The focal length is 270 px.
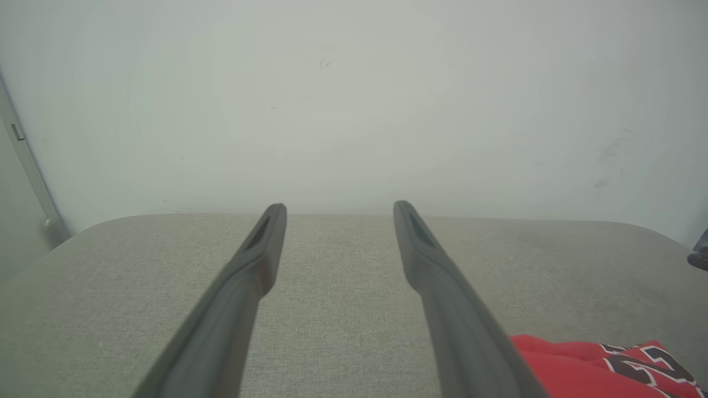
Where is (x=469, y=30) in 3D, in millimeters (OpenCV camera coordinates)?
(232, -319, 537)

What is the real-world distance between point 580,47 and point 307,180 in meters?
0.666

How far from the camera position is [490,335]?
5.7 centimetres

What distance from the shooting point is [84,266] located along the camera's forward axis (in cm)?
33.7

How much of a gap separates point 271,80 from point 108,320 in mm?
461

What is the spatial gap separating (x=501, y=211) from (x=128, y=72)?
0.908 m

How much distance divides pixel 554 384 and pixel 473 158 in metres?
0.519

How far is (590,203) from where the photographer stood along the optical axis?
72.8 centimetres

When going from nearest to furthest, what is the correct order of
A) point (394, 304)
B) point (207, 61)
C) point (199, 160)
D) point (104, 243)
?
point (394, 304) < point (104, 243) < point (207, 61) < point (199, 160)

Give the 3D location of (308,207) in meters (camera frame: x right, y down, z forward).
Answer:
(-0.108, 0.041, 0.664)

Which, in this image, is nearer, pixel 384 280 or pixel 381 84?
pixel 384 280

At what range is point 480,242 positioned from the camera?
424mm

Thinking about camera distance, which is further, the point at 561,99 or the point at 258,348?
the point at 561,99

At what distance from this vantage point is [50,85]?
20.64 inches

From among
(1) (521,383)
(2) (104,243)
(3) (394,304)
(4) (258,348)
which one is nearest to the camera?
(1) (521,383)

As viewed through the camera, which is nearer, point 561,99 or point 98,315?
point 98,315

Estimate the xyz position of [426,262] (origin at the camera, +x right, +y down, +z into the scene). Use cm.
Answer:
(2.0, 2.0, 7.5)

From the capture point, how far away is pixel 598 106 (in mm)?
621

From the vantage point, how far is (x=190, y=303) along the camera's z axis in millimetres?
286

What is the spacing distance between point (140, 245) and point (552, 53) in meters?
0.841

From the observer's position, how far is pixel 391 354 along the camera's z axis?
9.72 inches

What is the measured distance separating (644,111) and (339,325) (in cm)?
88.2

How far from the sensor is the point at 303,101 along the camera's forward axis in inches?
22.35
